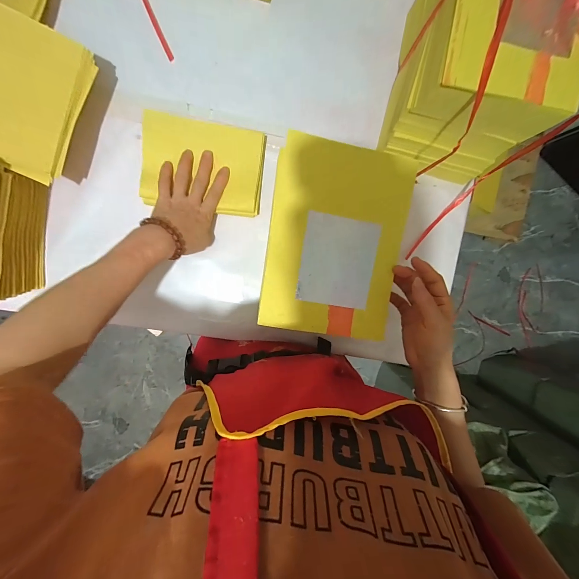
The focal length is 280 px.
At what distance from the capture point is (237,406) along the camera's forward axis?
8.36 inches

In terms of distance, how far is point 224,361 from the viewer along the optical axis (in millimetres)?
390

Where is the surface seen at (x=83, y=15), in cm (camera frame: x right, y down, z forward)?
(-28.6, -38.1, 38.8)

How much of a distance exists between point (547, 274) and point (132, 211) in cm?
192.6

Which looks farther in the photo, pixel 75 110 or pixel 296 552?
pixel 75 110

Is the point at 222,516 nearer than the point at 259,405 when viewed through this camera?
Yes

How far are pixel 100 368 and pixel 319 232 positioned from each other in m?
1.435

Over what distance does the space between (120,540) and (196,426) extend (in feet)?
0.213

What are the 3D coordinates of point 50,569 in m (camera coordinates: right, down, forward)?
(-0.111, 0.130, 0.130)

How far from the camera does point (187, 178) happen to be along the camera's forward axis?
0.392 m

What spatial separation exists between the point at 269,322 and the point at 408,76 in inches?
15.20

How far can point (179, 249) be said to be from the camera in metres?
0.349

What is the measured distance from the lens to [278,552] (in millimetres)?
139

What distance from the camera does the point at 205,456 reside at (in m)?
0.173

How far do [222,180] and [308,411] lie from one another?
0.334 metres

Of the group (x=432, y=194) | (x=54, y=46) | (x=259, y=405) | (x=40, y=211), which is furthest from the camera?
(x=432, y=194)

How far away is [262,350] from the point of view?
40.5cm

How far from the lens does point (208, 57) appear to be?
1.382 feet

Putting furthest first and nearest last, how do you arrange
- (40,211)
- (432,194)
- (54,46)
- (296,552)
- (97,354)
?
1. (97,354)
2. (432,194)
3. (40,211)
4. (54,46)
5. (296,552)

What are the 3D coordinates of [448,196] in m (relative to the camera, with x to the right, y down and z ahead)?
(0.261, -0.153, 0.459)

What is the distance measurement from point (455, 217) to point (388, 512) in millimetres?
444

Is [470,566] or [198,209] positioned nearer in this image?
[470,566]

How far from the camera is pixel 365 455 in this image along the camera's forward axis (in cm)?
19.6
